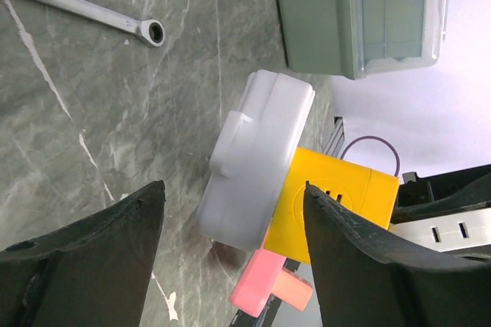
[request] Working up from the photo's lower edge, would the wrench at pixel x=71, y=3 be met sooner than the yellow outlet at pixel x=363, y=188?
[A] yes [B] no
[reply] B
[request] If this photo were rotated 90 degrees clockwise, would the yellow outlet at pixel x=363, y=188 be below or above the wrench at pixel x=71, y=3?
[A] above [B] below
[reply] B
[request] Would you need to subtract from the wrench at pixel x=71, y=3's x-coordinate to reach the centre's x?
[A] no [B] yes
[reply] A
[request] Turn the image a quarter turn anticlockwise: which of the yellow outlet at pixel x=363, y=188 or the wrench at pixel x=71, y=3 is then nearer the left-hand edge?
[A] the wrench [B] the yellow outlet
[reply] A
